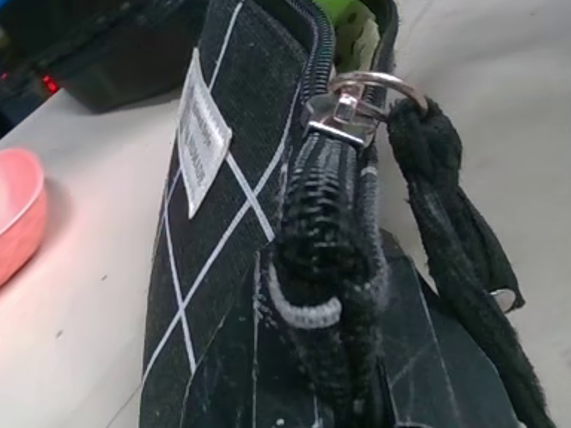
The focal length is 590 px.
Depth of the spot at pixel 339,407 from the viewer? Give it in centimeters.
From the viewpoint of this photo, the spot at pixel 339,407 is 6.2 cm away.
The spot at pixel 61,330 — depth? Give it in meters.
From the viewpoint of this photo, the spot at pixel 61,330 is 0.248 m away.
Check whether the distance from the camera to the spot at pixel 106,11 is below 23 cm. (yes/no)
No
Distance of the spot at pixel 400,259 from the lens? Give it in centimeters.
The spot at pixel 400,259 appears at a camera distance of 8.1 cm.
